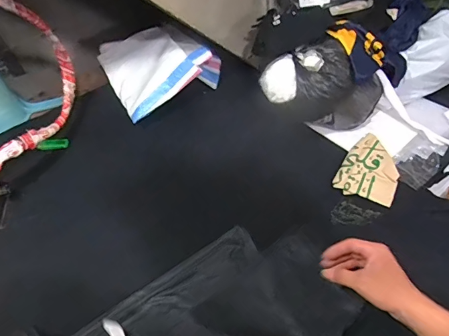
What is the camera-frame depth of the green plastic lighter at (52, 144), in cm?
97.2
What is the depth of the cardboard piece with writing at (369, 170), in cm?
83.4
